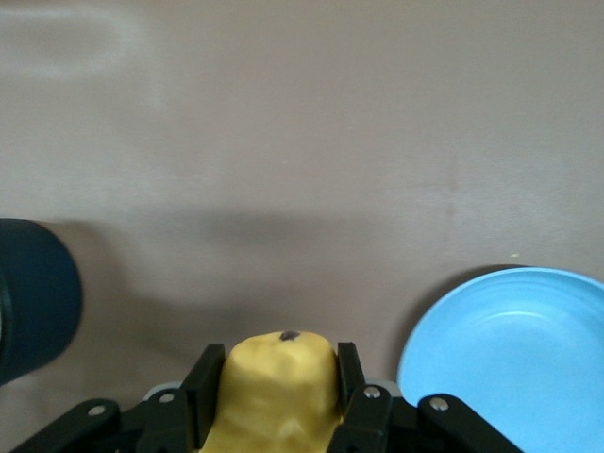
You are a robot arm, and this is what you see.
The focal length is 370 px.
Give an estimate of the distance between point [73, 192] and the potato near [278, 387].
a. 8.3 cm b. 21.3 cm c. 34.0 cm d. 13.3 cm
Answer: c. 34.0 cm
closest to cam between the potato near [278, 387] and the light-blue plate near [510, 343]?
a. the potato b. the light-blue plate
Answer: a. the potato
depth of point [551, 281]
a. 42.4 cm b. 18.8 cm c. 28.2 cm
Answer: c. 28.2 cm
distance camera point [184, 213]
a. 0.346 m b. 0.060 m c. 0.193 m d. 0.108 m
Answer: a. 0.346 m
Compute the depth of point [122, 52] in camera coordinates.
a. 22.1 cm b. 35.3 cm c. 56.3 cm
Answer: b. 35.3 cm
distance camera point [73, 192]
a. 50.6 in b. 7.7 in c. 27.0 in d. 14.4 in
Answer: d. 14.4 in
